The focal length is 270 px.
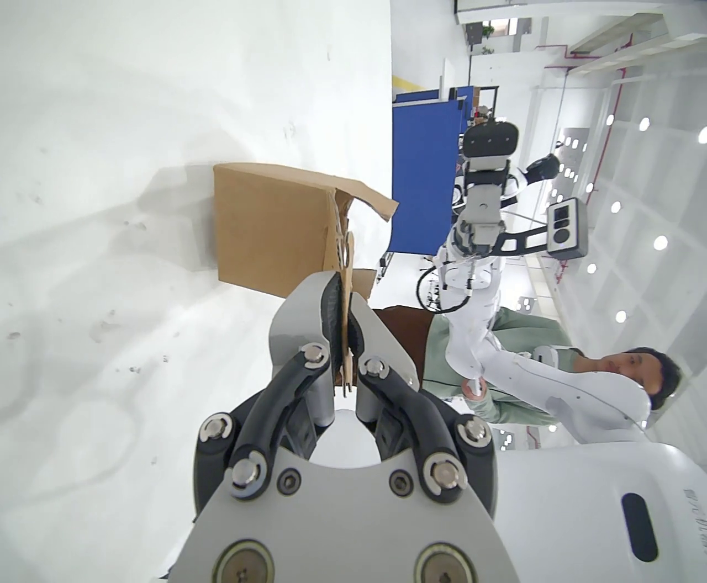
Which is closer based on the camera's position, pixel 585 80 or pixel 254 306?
pixel 254 306

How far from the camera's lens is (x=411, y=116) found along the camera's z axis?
981mm

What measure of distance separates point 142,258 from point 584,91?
299.63 inches

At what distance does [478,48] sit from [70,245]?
7.38 meters

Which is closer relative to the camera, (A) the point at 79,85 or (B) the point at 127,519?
(A) the point at 79,85

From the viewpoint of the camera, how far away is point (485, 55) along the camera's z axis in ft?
15.97

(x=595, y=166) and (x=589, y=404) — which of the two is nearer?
(x=589, y=404)

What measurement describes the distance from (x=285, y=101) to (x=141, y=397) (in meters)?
0.29

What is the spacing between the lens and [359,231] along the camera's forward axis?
1.671ft

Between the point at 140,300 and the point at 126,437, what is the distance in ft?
0.30

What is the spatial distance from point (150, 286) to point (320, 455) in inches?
13.38

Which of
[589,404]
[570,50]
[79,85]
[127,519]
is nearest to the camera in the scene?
[79,85]

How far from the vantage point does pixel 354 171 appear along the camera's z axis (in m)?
0.45

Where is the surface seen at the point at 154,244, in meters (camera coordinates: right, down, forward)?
(-0.120, -0.034, 0.165)

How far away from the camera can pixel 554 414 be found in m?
0.48

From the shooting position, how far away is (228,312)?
9.18 inches

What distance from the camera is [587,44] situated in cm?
408.7

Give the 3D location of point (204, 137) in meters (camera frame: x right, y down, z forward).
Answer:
(-0.100, -0.115, 0.185)

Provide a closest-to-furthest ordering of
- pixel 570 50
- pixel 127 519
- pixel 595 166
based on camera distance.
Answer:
pixel 127 519 < pixel 570 50 < pixel 595 166

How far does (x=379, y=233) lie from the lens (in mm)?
634

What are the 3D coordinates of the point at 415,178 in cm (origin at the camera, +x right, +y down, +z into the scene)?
(30.7, -49.5, 109.7)

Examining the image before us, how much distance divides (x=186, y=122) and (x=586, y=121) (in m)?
7.57

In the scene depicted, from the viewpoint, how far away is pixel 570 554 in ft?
0.77
